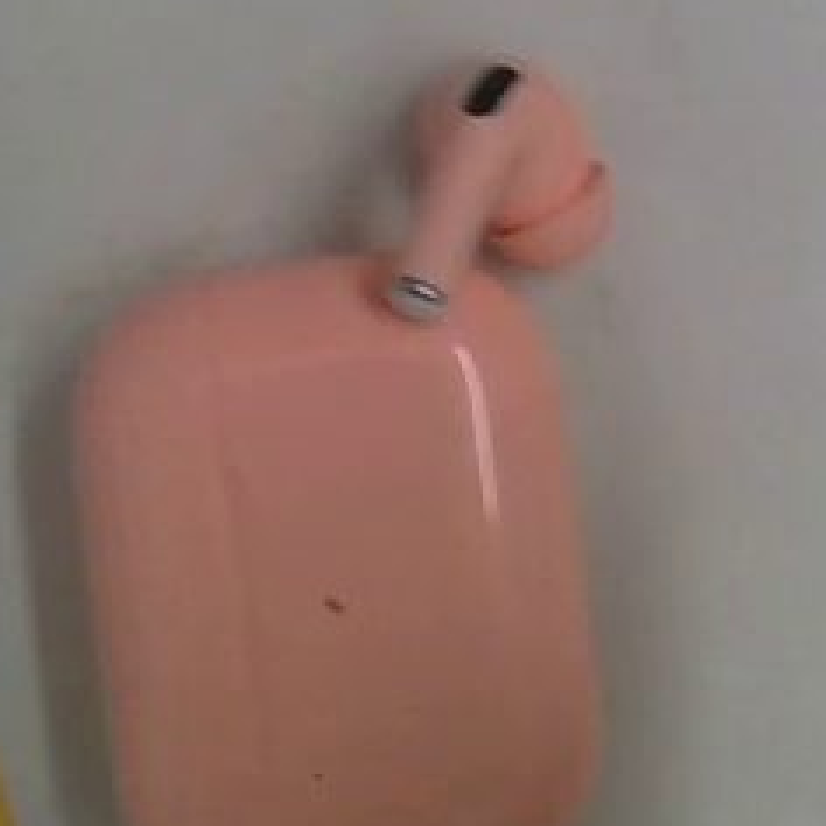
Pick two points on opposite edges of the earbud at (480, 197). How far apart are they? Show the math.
Physical span ≈ 1.8 cm
Edges: (435, 91), (508, 261)
Apparent span = sqrt((508 - 435)^2 + (261 - 91)^2) = 185 px
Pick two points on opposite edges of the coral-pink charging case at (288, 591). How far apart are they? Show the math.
Physical span ≈ 4.3 cm
Edges: (95, 617), (581, 554)
Apparent span = sqrt((581 - 95)^2 + (617 - 554)^2) = 490 px
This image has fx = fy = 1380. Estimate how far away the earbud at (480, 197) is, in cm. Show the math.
Distance = focal length * physical span / apparent span = 1380 * 1.8 / 185 = 13.4 cm
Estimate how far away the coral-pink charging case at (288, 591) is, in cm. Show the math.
Distance = focal length * physical span / apparent span = 1380 * 4.3 / 490 = 12.1 cm
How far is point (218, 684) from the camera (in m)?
0.117
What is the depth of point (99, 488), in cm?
12.0
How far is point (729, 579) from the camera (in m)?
0.142
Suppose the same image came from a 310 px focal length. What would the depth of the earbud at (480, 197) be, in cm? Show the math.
Distance = focal length * physical span / apparent span = 310 * 1.8 / 185 = 3.0 cm
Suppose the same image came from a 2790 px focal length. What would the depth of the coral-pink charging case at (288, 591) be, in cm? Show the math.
Distance = focal length * physical span / apparent span = 2790 * 4.3 / 490 = 24.5 cm
